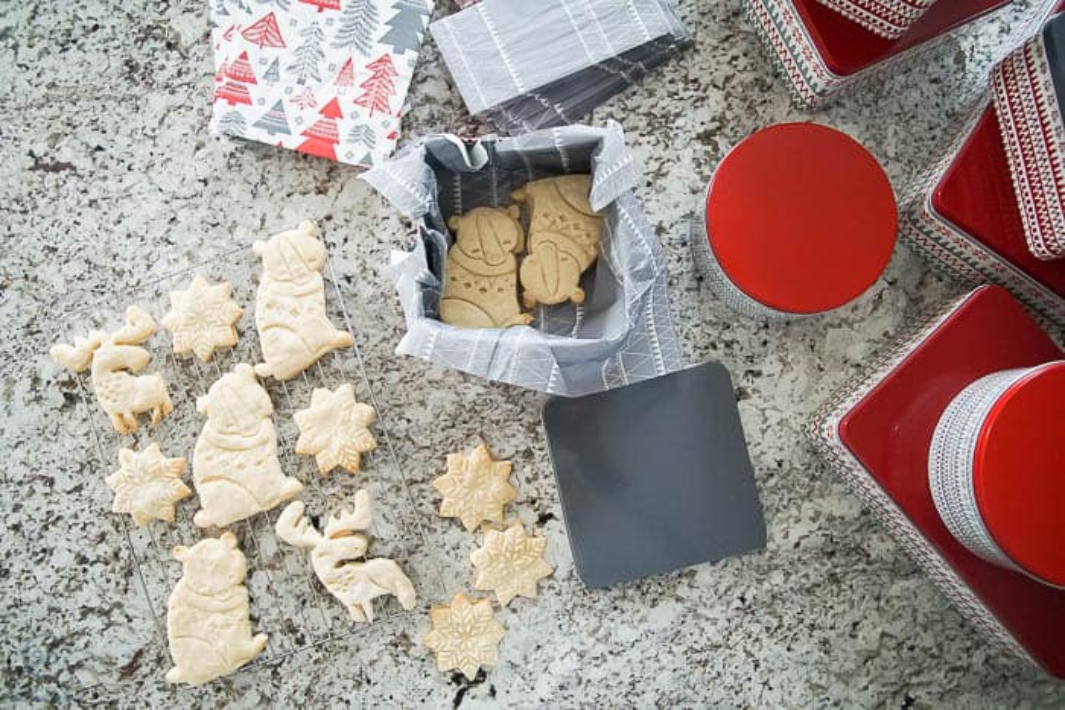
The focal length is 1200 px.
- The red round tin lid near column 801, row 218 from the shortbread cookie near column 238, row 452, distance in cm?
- They're about 37.4cm apart.
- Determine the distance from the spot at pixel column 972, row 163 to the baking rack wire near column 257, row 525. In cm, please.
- Roughly 50.1cm in a straight line.
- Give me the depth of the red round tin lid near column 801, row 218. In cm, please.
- 70.8cm from the camera.
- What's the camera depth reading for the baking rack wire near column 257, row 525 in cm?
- Looks like 77.7cm.
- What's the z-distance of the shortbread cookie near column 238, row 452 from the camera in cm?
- About 75.4cm from the camera.
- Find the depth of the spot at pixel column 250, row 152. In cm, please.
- It's about 79.9cm away.
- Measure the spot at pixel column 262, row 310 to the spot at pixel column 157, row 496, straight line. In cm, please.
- Best guess: 13.5cm.
